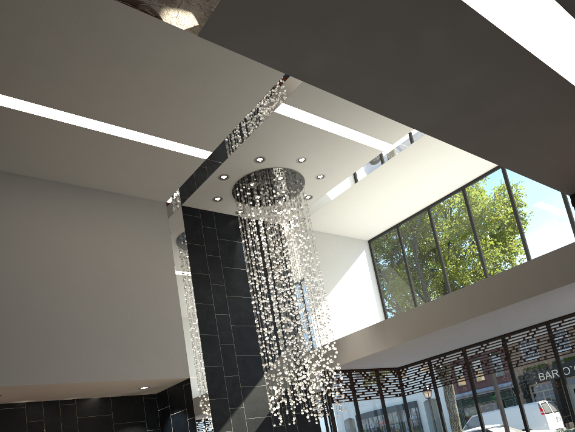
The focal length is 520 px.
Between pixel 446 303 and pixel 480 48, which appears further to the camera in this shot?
pixel 446 303

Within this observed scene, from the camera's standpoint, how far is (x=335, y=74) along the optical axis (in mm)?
2449

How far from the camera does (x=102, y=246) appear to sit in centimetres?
833

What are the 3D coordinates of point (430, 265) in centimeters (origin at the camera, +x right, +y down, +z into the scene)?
(305, 103, 1123)

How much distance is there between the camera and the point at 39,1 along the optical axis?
227 inches

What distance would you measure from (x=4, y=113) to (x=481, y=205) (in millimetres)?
8192

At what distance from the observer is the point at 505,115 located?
297 cm

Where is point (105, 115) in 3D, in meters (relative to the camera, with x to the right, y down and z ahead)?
(-2.35, -1.24, 7.33)

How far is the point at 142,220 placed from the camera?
904cm

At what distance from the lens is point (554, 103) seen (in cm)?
295

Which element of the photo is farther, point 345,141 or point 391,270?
point 391,270

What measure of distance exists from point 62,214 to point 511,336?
8012 millimetres

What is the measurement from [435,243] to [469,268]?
102 cm

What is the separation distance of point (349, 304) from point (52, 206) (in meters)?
6.14

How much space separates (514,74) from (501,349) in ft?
26.8

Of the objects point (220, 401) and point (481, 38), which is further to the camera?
point (220, 401)

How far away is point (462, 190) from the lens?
36.0 ft

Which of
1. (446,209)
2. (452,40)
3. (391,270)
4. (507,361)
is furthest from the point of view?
(391,270)

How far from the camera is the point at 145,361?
7826 mm

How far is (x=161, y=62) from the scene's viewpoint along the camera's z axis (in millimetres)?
6720

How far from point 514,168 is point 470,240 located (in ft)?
24.5

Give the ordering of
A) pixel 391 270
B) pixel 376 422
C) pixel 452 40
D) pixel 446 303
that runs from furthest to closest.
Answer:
pixel 391 270 → pixel 376 422 → pixel 446 303 → pixel 452 40

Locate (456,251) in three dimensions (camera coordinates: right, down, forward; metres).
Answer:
(3.45, 0.72, 10.81)
